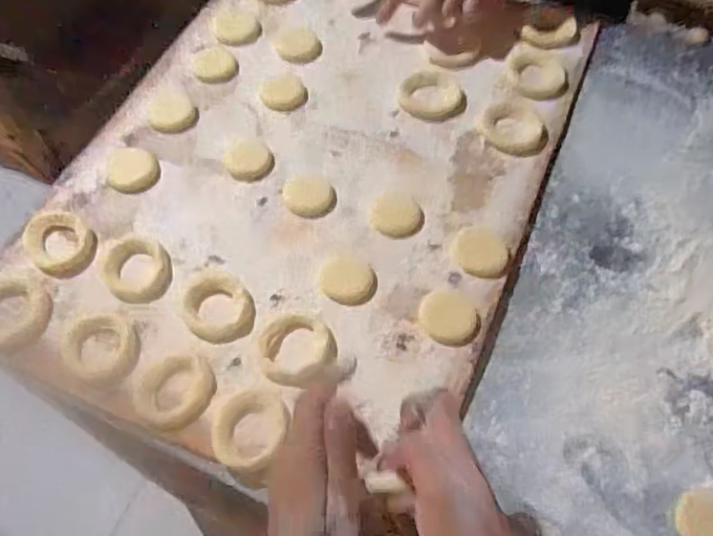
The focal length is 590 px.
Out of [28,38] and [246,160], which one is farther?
[28,38]

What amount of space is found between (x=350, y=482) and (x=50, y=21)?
1.70 metres

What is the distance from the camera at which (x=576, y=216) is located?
55.9cm

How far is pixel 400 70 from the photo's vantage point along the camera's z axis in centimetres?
64.2

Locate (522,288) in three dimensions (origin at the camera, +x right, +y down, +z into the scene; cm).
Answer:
(14.7, 1.9, 52.4)

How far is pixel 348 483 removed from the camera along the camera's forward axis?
335 millimetres

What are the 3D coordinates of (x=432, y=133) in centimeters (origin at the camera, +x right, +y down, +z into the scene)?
(7.7, -13.5, 60.1)

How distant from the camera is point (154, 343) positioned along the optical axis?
1.584 ft

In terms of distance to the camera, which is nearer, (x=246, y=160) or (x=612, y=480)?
(x=612, y=480)

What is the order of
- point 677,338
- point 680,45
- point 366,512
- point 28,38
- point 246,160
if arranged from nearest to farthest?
1. point 366,512
2. point 677,338
3. point 246,160
4. point 680,45
5. point 28,38

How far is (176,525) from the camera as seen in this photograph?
1.39 meters

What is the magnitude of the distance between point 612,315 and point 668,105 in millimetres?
266

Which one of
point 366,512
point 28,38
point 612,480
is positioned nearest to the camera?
point 366,512

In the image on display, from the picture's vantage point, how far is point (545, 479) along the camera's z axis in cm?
43.5

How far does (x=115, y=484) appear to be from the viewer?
137.5cm

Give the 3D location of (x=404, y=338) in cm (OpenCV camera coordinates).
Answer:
(4.0, 5.8, 48.6)

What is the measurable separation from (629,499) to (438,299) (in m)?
0.21

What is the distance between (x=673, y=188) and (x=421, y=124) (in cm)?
25.1

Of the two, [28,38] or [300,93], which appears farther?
[28,38]

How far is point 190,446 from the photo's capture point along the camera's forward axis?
1.477ft

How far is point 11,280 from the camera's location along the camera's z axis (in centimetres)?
50.8

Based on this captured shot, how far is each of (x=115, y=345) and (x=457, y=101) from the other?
1.329ft

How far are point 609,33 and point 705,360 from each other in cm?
39.2
